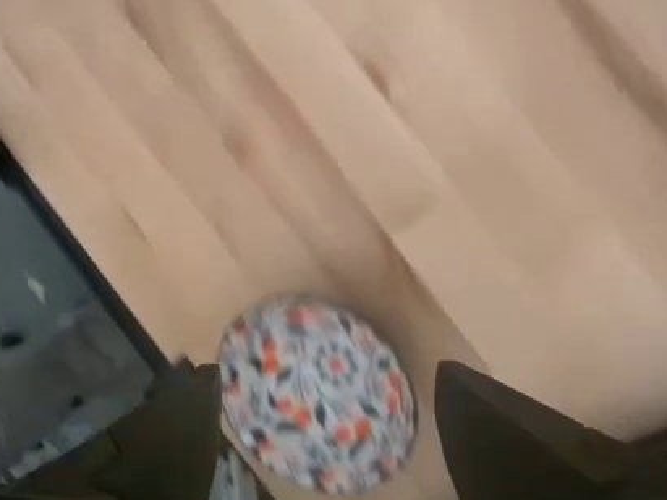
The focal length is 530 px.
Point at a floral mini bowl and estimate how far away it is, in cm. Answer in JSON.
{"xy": [316, 392], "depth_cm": 34.0}
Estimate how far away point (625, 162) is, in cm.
24.8
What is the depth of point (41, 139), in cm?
39.3
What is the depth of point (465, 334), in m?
0.304
